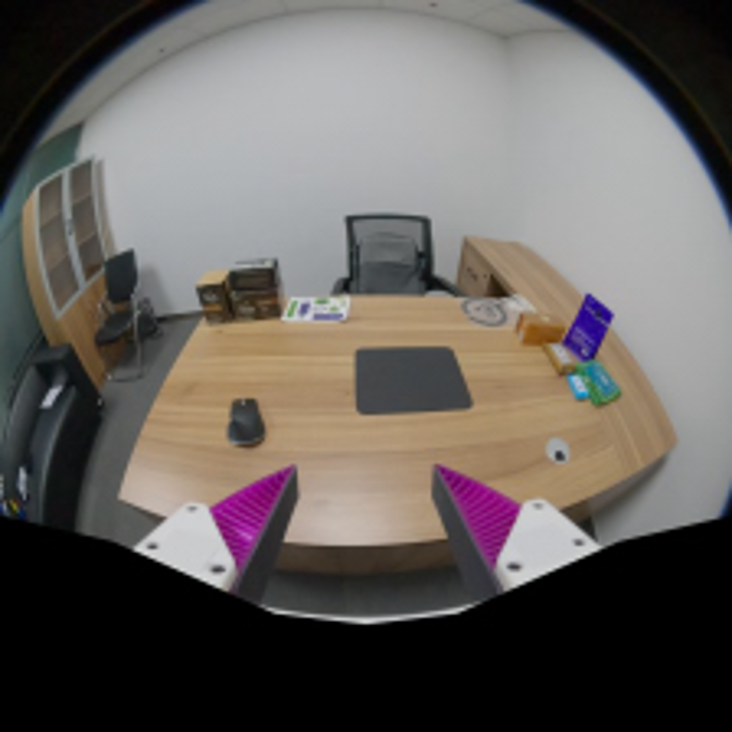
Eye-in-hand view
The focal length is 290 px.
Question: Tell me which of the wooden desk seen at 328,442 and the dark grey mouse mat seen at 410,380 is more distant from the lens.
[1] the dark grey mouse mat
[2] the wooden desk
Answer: 1

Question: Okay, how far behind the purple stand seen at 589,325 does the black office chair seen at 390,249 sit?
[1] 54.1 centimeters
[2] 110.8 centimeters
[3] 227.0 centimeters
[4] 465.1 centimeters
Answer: 1

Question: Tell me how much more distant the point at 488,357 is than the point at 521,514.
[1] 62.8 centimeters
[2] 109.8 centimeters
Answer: 1

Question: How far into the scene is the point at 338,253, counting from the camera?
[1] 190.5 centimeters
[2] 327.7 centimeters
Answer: 1

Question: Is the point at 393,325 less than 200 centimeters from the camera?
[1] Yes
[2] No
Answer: 1

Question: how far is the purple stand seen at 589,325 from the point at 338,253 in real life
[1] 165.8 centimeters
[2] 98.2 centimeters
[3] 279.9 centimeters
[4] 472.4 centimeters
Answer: 1

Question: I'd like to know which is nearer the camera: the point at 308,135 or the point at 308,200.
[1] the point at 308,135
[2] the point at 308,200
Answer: 1

